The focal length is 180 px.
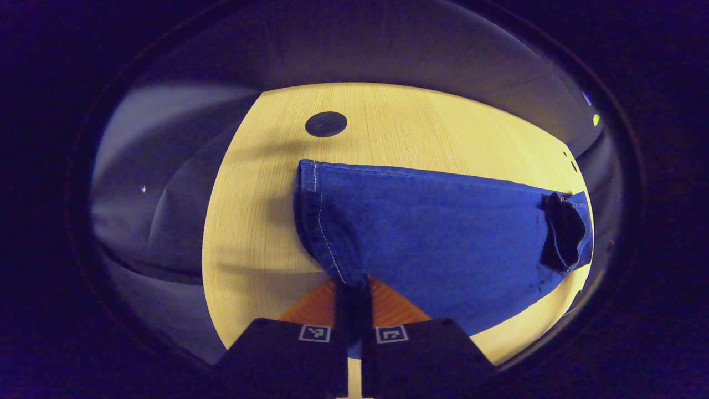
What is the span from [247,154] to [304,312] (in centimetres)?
18.7

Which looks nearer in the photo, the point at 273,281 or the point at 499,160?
the point at 273,281

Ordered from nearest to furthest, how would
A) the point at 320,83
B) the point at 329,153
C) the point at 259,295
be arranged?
1. the point at 259,295
2. the point at 329,153
3. the point at 320,83

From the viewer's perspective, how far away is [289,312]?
0.263ft

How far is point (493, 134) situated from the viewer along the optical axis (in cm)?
20.6

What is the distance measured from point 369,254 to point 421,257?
45mm

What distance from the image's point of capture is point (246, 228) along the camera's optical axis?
14.6 centimetres

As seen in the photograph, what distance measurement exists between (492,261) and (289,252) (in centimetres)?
19.7

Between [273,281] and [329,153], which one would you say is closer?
[273,281]

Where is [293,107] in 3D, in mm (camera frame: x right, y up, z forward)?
(-83, 148, 198)

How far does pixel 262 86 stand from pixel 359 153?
0.231 m

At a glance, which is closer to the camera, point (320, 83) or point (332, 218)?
point (332, 218)

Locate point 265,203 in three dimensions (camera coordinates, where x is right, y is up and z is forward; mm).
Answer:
(-85, -1, 155)

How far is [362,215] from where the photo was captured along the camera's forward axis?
15.0 cm

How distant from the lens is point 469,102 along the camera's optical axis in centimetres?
23.1

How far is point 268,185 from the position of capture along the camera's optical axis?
0.528 feet

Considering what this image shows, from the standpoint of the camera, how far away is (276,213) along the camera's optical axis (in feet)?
0.501

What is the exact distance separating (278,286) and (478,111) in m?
0.414

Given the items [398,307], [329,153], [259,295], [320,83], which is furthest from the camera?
[320,83]

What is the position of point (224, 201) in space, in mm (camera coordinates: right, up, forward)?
(-140, 2, 155)

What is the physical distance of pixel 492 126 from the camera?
0.215 metres

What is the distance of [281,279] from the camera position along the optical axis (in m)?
0.131

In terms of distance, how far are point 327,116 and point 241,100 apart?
0.614 ft
